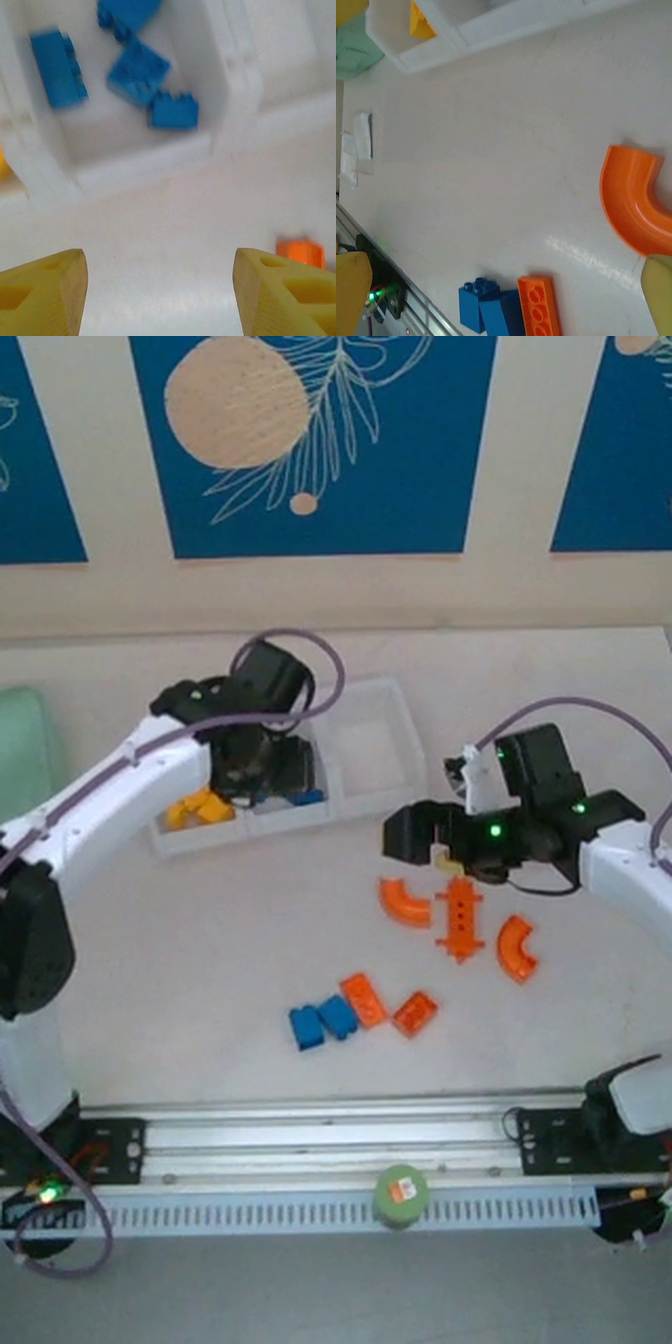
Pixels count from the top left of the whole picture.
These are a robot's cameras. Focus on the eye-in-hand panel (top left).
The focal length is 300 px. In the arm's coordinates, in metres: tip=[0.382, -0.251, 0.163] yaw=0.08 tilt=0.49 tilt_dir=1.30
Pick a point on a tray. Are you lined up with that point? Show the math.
Tray: pixel (235, 76)
Where the gripper would land: (127, 198)
Offset right in the picture ≈ 0.053 m
Offset up in the picture ≈ 0.076 m
Picture right, in the arm's axes = (cos(yaw), sin(yaw)) = (cos(0.08), sin(0.08)) = (0.997, 0.080)
Picture up, in the arm's axes = (-sin(yaw), cos(yaw)) = (-0.080, 0.997)
Move = offset right × picture right + offset up × picture up = 0.053 × (0.997, 0.080) + 0.076 × (-0.080, 0.997) = (0.047, 0.080) m
New position = tip + move = (0.382, -0.251) + (0.047, 0.080) = (0.429, -0.171) m
Length of the move = √(0.047² + 0.080²) = 0.093 m
Lined up (within 0.02 m)? 0.093 ≥ 0.02, so no
